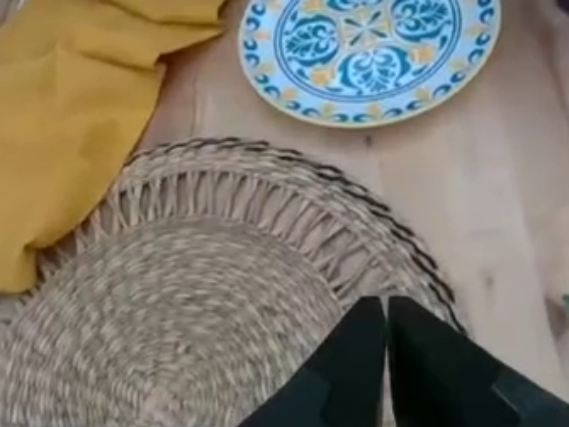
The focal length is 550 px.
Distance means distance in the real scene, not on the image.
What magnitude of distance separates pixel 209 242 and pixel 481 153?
0.648 ft

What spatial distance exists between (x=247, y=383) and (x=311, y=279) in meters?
0.08

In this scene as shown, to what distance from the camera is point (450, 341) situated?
8.1cm

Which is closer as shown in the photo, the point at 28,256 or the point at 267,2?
the point at 28,256

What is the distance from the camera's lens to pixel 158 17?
498 mm

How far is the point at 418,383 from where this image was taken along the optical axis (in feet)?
0.26

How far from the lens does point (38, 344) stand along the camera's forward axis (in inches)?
15.18

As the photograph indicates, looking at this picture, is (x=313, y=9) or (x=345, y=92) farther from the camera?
(x=313, y=9)

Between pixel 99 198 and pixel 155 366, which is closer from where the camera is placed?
pixel 155 366

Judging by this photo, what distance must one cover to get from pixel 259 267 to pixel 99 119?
7.34 inches

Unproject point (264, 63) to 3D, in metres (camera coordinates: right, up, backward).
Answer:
(-0.015, 0.119, -0.446)

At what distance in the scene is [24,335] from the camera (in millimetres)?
391

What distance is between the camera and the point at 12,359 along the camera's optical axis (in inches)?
15.15

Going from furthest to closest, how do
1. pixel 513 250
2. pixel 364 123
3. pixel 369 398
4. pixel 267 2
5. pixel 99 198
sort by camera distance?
pixel 267 2, pixel 99 198, pixel 364 123, pixel 513 250, pixel 369 398

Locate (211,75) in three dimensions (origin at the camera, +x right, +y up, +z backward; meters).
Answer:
(-0.060, 0.114, -0.467)

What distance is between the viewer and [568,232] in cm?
33.0

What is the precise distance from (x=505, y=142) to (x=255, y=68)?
0.20 meters

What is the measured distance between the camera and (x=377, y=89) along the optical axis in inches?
16.19

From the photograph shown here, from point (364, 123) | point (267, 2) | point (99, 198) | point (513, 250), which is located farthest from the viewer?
point (267, 2)

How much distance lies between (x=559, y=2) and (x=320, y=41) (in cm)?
18.8

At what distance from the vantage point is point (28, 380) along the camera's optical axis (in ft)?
1.23

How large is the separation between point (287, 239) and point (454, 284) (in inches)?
4.51

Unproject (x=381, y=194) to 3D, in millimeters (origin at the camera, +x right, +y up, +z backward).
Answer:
(67, 13, -376)
